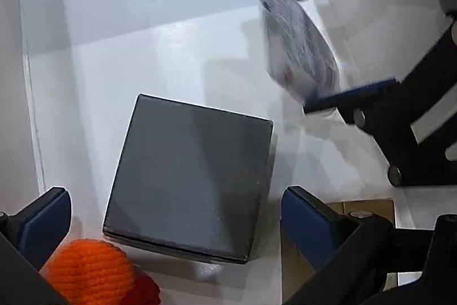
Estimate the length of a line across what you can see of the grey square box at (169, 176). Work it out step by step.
True size ≈ 7.2 cm
Endpoints: (118, 165), (265, 197)
Size in the image = √((265 - 118)² + (197 - 165)²) = 150 px
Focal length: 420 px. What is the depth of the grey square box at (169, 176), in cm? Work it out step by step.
Depth = focal length × true size / size in the image = 420 × 7.2 / 150 = 20.2 cm
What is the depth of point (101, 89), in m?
0.25
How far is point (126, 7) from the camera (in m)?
0.27
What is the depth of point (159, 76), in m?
0.25
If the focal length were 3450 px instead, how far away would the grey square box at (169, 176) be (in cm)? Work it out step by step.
Depth = focal length × true size / size in the image = 3450 × 7.2 / 150 = 165.6 cm
